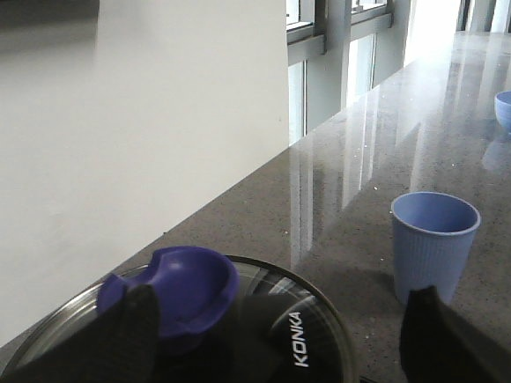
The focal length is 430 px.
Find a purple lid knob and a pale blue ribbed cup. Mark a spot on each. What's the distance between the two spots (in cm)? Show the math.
Purple lid knob: at (192, 279), depth ≈ 21.2 cm
Pale blue ribbed cup: at (429, 248), depth ≈ 40.5 cm
Offset in the image plane ≈ 18.1 cm
Depth offset = 40.5 - 21.2 = 19.3 cm
Straight-line distance = sqrt(offset in the image plane^2 + depth offset^2) = sqrt(18.1^2 + 19.3^2) = 26.5 cm
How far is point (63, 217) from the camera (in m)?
0.439
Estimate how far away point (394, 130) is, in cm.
88.8
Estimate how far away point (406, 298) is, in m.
0.448
